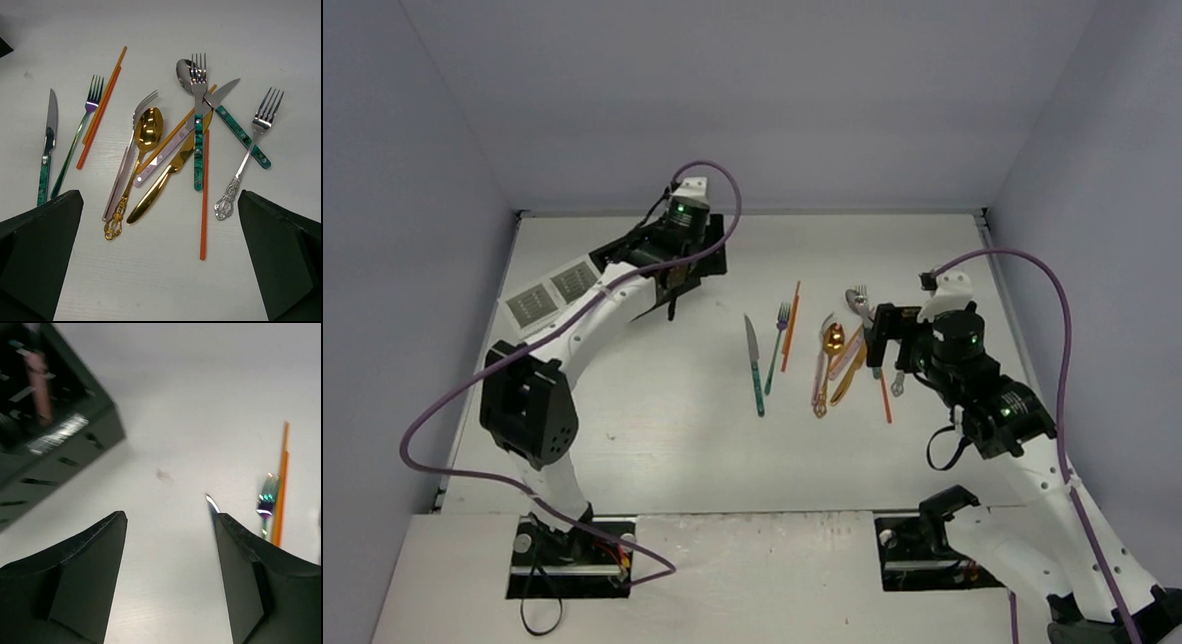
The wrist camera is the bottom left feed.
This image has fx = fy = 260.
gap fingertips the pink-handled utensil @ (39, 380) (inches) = 6.6
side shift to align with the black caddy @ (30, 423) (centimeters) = left by 16.6
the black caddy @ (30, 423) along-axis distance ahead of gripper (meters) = 0.160
